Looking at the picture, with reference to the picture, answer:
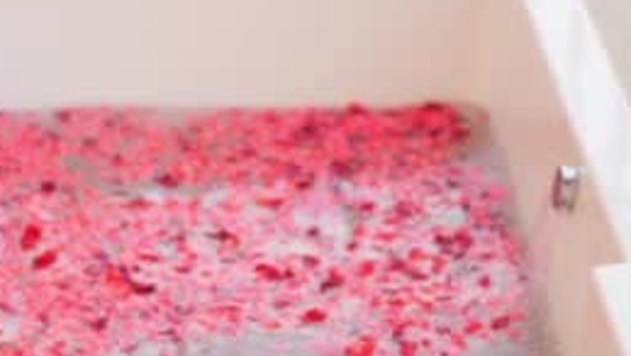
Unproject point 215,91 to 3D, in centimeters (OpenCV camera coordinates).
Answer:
(-17, -15, 389)

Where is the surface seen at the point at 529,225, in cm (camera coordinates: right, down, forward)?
(32, 7, 337)

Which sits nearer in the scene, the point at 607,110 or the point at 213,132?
the point at 607,110

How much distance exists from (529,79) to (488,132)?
282 mm

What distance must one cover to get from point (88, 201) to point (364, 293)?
54 cm

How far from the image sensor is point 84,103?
12.7ft

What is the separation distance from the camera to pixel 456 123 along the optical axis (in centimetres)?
380

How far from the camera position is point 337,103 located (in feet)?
12.8

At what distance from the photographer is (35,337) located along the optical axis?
3.10 m

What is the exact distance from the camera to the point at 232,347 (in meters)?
3.09

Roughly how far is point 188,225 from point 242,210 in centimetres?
10

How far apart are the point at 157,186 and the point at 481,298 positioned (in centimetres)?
66

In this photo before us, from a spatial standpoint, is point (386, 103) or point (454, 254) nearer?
point (454, 254)

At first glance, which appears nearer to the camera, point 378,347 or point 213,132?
point 378,347

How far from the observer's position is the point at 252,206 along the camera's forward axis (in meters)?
3.52

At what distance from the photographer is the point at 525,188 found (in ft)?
11.3

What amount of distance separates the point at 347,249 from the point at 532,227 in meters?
0.28

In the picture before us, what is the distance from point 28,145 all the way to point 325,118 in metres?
0.50

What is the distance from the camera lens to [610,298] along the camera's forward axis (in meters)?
2.64

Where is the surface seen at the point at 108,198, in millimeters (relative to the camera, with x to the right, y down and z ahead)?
(-324, 32, 3552)

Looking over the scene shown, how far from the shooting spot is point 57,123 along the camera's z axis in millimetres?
3799
